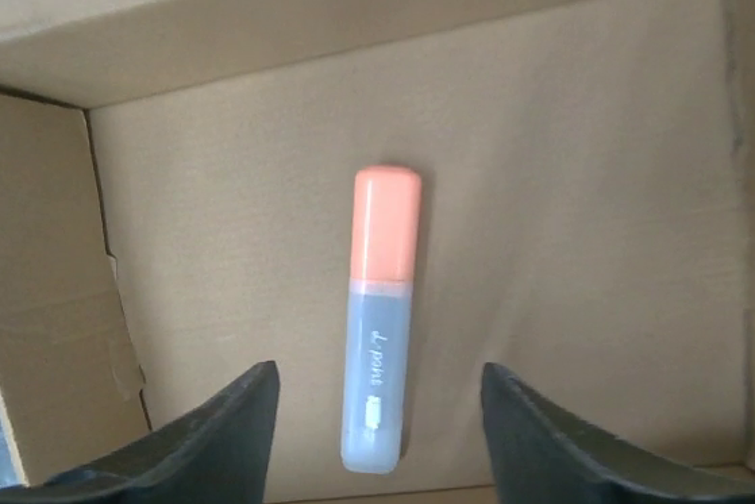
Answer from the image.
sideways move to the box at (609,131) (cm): right 8.4
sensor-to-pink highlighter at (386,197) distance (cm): 18.7
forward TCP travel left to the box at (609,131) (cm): 9.0
